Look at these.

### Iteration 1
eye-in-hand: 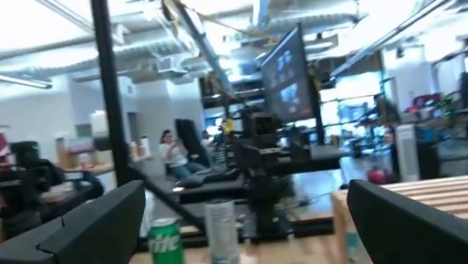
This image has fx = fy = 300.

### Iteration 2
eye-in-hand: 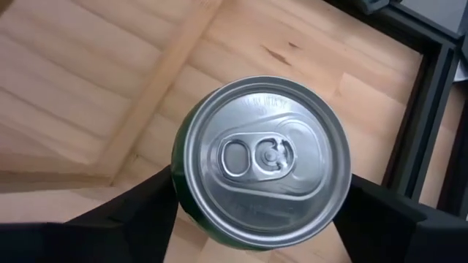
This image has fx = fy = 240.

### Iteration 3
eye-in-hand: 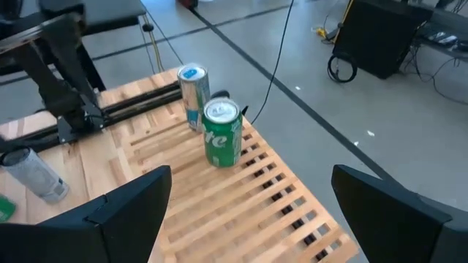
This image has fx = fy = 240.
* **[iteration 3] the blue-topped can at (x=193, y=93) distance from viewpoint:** 42 cm
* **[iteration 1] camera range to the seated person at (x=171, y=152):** 369 cm
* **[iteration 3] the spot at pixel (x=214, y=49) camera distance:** 263 cm
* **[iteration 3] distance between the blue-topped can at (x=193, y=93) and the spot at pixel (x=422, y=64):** 283 cm
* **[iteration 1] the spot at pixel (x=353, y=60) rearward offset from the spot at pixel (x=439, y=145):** 121 cm
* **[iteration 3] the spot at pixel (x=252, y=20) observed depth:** 307 cm
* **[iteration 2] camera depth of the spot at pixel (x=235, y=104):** 8 cm
